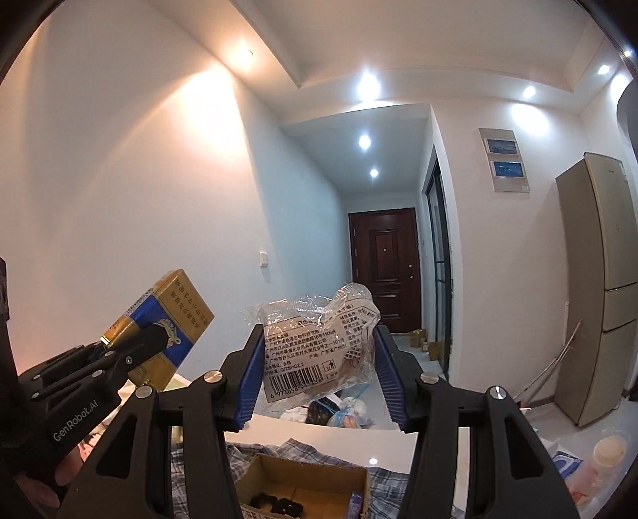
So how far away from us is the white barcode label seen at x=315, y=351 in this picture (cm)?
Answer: 10.8 centimeters
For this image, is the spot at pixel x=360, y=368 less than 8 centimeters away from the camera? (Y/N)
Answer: N
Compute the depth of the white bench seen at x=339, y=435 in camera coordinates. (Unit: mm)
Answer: 539 millimeters
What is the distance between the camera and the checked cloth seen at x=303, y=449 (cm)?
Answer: 47.9 centimeters
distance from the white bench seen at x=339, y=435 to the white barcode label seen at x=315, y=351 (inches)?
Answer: 23.6 inches
